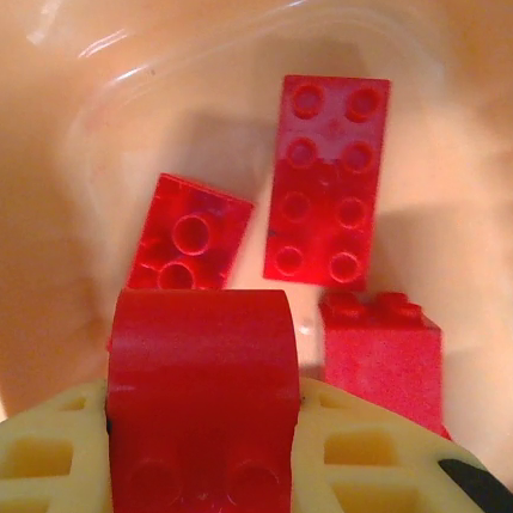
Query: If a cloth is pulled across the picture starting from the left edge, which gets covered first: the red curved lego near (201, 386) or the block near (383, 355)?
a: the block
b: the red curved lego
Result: b
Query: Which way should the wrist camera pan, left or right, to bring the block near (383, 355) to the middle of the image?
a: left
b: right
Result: b
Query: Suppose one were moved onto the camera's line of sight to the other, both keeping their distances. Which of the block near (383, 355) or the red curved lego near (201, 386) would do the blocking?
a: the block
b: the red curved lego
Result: b
